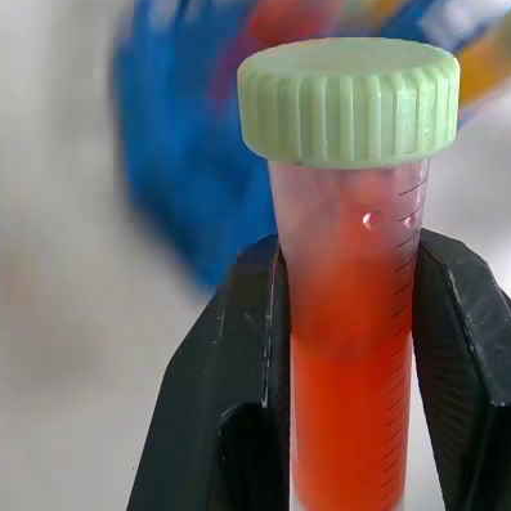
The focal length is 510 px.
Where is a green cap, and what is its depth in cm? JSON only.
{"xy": [343, 104], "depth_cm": 6.8}
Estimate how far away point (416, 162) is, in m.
0.075
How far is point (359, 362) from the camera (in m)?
0.088
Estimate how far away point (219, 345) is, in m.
0.065
